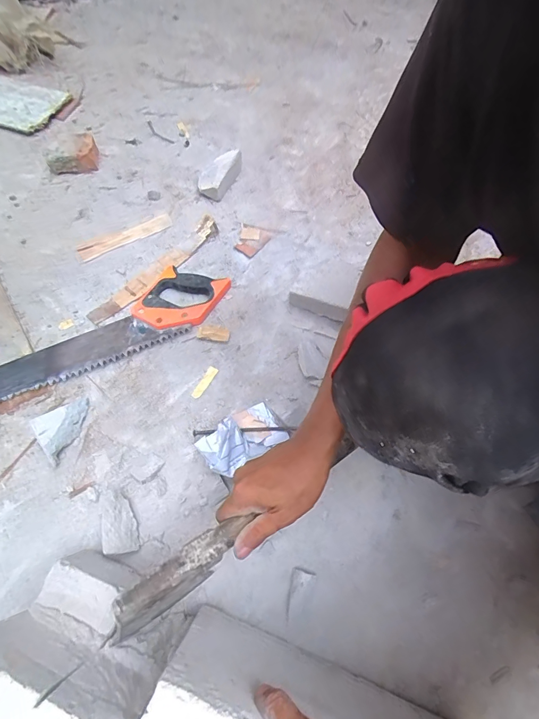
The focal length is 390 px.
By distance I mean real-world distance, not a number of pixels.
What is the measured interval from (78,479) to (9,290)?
377 mm

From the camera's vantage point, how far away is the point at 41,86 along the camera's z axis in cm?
94.0

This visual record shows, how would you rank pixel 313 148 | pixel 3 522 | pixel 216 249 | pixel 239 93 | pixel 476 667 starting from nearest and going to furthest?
pixel 476 667, pixel 3 522, pixel 216 249, pixel 313 148, pixel 239 93

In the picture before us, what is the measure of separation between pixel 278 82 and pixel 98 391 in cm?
89.5

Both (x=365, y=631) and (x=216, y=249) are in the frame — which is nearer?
(x=365, y=631)

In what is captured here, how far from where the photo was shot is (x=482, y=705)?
17.38 inches

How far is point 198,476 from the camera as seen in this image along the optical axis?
1.829ft

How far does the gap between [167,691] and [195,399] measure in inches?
14.67

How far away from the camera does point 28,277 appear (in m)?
0.71

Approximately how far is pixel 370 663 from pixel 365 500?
18.4cm

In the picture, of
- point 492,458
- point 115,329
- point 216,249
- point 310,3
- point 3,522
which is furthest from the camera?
point 310,3

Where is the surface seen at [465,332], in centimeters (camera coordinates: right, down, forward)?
(9.4, -1.3, 18.8)

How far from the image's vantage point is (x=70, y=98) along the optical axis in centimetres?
93.9

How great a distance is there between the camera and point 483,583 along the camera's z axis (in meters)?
0.50

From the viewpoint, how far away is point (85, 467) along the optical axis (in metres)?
0.56

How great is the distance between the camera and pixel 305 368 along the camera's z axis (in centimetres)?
62.1

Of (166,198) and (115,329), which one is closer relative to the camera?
(115,329)

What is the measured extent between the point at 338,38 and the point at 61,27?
0.79 metres

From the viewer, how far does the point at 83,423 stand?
1.911ft

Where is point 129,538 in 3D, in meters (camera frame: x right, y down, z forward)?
(-0.179, 0.230, 0.502)

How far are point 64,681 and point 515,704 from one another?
48.2 centimetres

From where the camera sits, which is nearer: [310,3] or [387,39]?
[387,39]

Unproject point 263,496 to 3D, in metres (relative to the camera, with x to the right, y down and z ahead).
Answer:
(-0.006, 0.138, 0.394)
